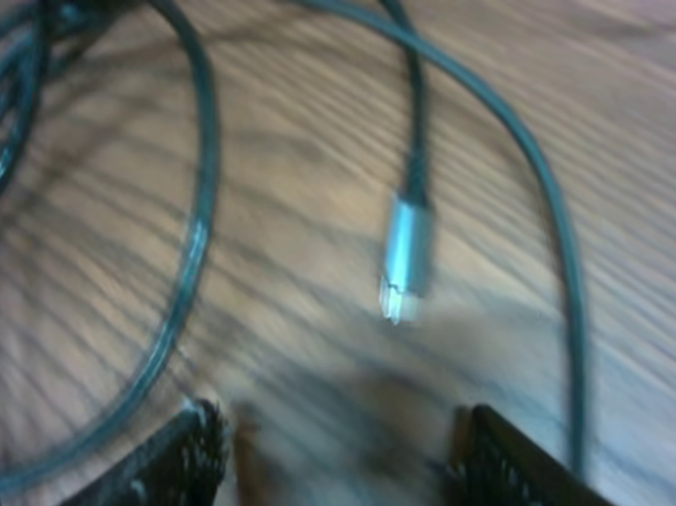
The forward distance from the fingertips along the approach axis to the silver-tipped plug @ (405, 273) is 1.2 inches.
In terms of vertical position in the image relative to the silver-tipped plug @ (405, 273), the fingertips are further down.
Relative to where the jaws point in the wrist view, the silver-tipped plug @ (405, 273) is 0.8 inches up.
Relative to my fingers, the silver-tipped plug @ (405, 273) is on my right.
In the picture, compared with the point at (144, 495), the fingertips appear higher.
